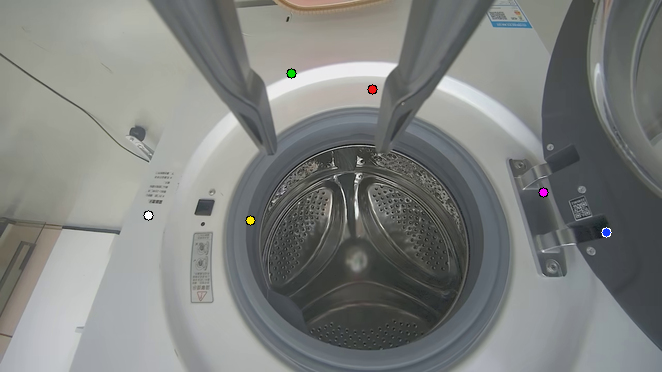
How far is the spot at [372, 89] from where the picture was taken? 15.8 in
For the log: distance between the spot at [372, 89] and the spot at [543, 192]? 10.5 in
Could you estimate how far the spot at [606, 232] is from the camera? 8.1 in
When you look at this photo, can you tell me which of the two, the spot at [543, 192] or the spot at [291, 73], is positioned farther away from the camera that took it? The spot at [291, 73]
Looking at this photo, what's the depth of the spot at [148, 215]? 12.6 in
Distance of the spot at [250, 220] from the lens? 12.7 in
